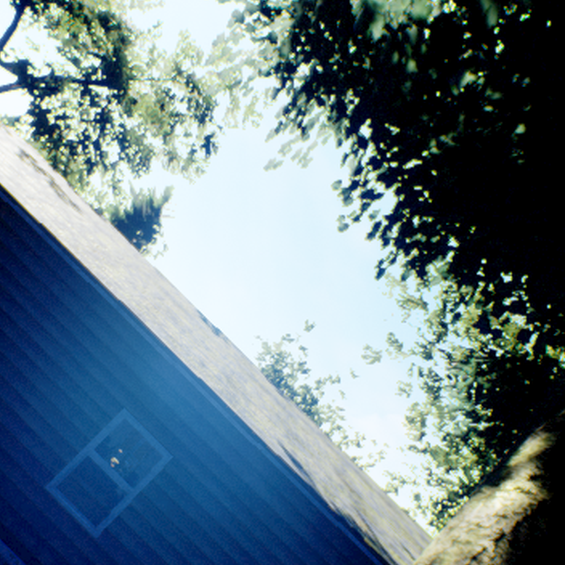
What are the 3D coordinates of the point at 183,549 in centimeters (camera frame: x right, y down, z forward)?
(-144, 391, 690)

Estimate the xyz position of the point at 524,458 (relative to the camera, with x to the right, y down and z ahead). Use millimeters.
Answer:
(891, 677, 2004)

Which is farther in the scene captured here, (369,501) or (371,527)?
(369,501)

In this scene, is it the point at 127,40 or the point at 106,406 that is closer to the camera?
the point at 106,406

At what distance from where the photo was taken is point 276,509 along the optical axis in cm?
744

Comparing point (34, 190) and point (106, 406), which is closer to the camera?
point (106, 406)

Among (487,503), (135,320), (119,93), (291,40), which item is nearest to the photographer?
(487,503)

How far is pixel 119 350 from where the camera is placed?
7522 millimetres

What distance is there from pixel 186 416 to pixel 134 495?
139 centimetres

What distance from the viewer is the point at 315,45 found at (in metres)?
9.45

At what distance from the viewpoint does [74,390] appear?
7166 mm

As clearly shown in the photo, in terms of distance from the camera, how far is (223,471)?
291 inches

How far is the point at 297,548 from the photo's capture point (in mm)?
7345

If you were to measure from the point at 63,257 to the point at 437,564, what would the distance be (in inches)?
236

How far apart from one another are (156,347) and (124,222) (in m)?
27.8

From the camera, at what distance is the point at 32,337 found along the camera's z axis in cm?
723

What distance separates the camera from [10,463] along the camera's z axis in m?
6.62

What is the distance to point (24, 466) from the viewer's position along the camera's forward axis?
21.8ft

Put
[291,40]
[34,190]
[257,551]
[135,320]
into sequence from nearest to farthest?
[135,320], [257,551], [34,190], [291,40]

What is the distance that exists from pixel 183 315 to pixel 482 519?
8816 mm

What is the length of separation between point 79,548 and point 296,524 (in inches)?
126

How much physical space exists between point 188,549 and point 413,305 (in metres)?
26.8

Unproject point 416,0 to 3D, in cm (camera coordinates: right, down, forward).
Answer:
(175, -380, 808)
